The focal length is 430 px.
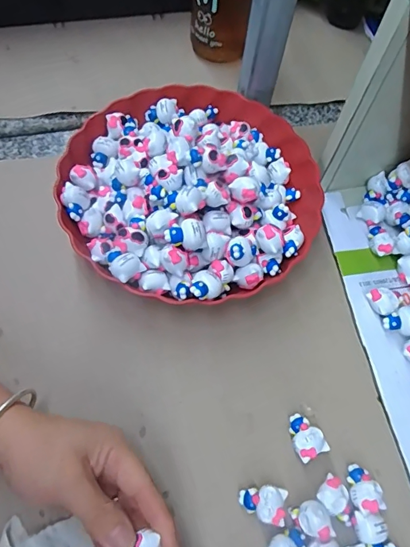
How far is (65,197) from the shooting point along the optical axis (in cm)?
39.4

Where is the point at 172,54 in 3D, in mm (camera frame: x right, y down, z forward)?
(-41, -275, 545)

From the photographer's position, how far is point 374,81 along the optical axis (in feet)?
1.091

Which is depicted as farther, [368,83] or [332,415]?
[332,415]

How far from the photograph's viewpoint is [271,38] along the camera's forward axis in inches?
15.71

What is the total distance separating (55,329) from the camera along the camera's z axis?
38.8cm

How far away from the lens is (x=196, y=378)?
37.9cm

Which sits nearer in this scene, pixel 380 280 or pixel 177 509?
pixel 177 509

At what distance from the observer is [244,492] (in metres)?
0.334

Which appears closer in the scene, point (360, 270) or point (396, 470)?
point (396, 470)

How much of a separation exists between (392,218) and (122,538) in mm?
361

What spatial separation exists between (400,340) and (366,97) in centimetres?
20.9

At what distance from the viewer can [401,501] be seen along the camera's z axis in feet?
1.138

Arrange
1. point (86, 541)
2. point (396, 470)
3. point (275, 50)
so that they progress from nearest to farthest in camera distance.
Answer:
point (86, 541) < point (396, 470) < point (275, 50)

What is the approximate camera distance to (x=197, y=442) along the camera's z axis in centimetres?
35.5

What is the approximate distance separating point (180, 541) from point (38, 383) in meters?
0.169

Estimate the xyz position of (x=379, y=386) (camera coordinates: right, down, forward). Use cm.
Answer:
(15.2, 9.8, 37.7)

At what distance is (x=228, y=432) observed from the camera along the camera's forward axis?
1.175ft

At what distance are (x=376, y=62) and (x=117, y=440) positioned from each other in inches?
12.88

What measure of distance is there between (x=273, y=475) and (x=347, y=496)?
5.6 cm

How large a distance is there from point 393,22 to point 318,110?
0.238 meters

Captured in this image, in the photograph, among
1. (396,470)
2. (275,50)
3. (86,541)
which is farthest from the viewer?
(275,50)

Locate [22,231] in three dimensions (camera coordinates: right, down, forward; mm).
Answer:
(-181, -41, 431)
